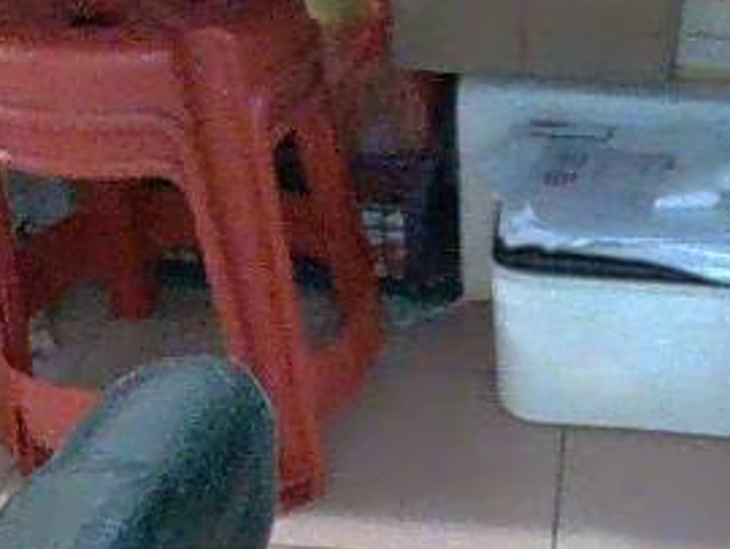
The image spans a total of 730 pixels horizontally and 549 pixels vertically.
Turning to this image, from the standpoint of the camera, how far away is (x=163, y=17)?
90.5cm

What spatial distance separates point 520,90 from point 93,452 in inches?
43.63

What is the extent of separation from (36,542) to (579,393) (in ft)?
3.464

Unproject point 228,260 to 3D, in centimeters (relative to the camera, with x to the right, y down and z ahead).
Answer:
(-10.7, -0.9, 93.4)

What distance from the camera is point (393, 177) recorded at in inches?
49.30

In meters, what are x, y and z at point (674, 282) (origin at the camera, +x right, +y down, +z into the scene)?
(0.282, 0.007, 0.979)

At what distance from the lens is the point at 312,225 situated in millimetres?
1204

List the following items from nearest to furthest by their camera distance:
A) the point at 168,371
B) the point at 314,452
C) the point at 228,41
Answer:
the point at 168,371, the point at 228,41, the point at 314,452

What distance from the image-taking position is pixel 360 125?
1.255 meters

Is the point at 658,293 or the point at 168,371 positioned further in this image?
the point at 658,293

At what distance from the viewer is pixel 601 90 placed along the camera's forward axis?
114.3 cm

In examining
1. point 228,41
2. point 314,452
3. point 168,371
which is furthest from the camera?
point 314,452

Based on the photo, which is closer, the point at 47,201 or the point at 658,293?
the point at 658,293

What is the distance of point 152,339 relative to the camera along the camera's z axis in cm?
127.0

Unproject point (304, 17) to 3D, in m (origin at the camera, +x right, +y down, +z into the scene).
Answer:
(-0.047, -0.214, 0.966)

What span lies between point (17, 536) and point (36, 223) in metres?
1.170

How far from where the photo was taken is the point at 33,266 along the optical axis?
3.761ft

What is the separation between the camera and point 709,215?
0.991 meters

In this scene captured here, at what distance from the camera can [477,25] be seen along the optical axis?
114.4 centimetres

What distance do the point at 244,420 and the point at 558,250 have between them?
35.95 inches

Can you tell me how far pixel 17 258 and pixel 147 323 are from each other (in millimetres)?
213

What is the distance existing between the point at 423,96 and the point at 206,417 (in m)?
1.157
